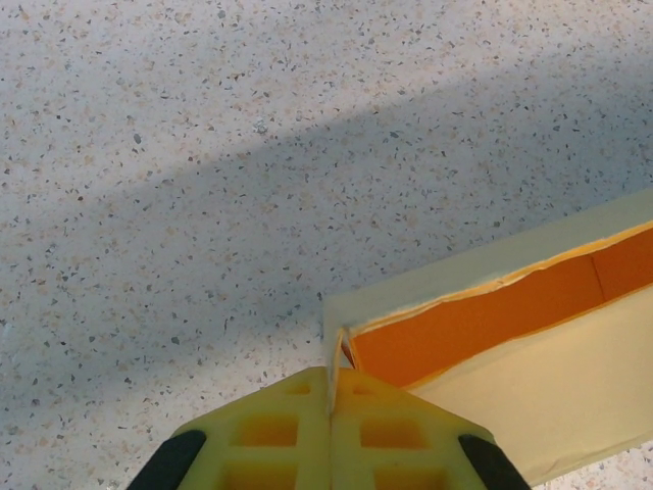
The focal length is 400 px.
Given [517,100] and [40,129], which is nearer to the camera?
[40,129]

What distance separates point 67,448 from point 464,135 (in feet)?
0.831

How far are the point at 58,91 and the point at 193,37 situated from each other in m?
0.076

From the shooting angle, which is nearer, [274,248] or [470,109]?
[274,248]

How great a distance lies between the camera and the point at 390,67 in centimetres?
22.6

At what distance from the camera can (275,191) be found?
208 millimetres

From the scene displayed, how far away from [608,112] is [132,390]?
11.91 inches

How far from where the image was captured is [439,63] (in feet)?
0.751

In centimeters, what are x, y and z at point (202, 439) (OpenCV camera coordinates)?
(-1.9, 3.0, 6.1)

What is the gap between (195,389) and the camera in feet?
0.618

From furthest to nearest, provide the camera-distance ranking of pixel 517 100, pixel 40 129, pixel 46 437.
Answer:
pixel 517 100, pixel 40 129, pixel 46 437

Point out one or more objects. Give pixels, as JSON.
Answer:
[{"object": "paper box", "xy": [510, 346]}]

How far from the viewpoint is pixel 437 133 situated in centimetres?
22.2

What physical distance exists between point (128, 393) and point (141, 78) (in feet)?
0.529

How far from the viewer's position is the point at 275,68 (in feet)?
0.718

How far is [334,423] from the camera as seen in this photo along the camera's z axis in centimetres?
6.6

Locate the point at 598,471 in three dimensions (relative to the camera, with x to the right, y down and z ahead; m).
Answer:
(0.138, 0.115, 0.199)

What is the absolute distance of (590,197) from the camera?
224 millimetres
